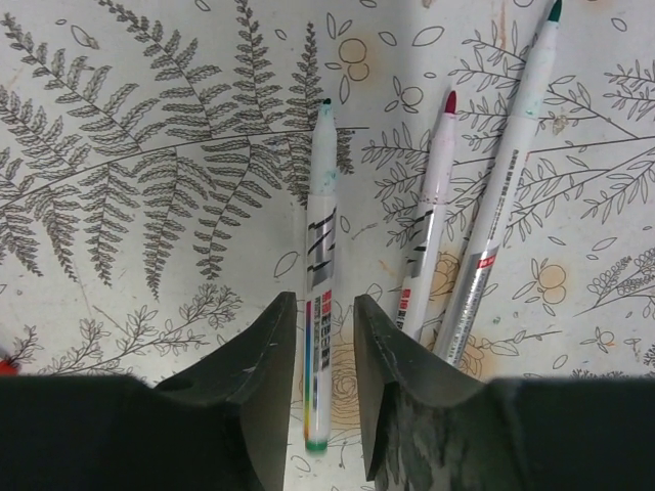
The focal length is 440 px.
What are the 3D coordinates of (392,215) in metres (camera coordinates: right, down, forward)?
(0.023, -0.011, 0.159)

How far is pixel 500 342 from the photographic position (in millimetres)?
174

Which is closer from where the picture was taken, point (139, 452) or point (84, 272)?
point (139, 452)

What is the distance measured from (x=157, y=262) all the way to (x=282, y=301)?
57 mm

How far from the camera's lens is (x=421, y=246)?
0.503 feet

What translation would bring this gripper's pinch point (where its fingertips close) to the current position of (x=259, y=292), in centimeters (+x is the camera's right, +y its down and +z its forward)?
(-2.5, -0.3, 1.7)

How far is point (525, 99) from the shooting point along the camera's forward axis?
0.463ft

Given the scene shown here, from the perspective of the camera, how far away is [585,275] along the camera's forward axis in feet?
0.547

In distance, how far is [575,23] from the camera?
142mm

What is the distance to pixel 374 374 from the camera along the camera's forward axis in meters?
0.091

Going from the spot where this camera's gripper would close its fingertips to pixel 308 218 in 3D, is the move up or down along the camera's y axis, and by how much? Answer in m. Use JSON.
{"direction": "up", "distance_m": 0.029}

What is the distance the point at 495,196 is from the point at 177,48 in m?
0.115

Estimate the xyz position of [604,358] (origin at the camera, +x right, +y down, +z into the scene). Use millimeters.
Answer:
(112, 46, 177)

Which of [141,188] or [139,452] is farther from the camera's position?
[141,188]

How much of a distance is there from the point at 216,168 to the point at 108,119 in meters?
0.039

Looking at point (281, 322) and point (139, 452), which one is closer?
point (139, 452)

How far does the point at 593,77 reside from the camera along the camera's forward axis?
14.7 centimetres

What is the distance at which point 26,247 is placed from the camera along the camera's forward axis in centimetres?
16.0

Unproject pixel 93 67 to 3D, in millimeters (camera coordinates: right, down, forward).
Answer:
(-76, -58, 144)

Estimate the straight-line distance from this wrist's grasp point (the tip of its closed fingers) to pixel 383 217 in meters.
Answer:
0.038

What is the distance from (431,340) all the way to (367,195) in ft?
0.206

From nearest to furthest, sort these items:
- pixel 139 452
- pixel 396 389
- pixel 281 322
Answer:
pixel 139 452 → pixel 396 389 → pixel 281 322

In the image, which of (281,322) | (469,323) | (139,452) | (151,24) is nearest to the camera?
(139,452)

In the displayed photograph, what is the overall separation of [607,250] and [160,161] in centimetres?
16.5

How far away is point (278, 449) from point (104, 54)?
131 millimetres

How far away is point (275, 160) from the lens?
153 mm

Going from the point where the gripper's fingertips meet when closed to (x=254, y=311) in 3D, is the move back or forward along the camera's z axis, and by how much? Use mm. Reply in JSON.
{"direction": "forward", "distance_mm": 19}
